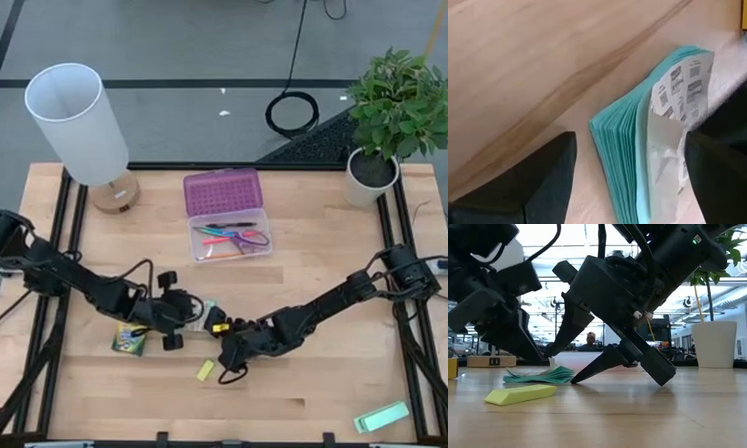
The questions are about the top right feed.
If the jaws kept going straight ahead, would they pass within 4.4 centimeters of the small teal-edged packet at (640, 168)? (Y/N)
Y

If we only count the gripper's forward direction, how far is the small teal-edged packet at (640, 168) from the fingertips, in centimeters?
around 0.8 centimeters

